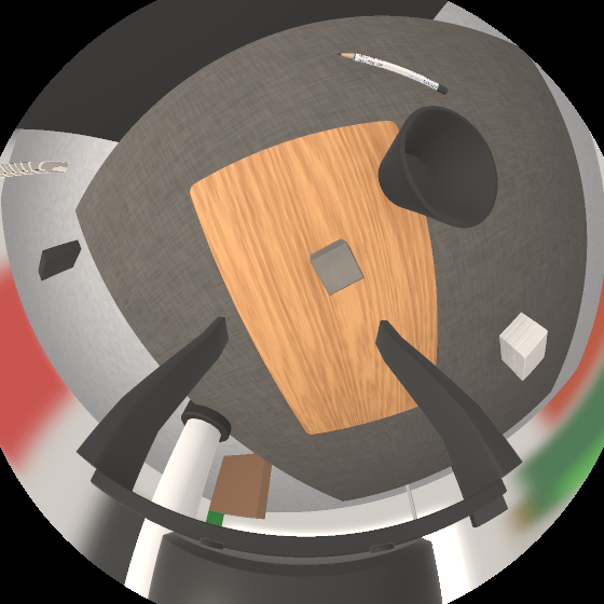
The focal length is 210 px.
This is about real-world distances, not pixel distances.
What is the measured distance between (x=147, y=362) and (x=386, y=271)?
1.615 m

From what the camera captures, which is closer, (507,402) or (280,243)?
(280,243)

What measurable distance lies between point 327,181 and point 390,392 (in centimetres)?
27.0

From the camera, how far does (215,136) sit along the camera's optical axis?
0.471ft

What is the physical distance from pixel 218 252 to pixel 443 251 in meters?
0.232

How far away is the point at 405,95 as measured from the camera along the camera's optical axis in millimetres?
117

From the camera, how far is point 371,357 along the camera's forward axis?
9.10 inches

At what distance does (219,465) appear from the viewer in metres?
1.778

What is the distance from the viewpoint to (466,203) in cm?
11.1

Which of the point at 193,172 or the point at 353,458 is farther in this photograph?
the point at 353,458

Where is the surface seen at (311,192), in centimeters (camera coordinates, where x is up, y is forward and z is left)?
(9.6, 16.6, -0.8)

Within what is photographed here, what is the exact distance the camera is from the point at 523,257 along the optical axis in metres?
0.170

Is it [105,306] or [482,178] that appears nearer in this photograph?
[482,178]

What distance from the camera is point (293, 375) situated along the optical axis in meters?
0.245

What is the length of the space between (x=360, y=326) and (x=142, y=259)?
0.262m

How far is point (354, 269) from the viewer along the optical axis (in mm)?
159

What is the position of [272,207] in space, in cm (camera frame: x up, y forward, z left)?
(8.4, 17.2, 2.7)
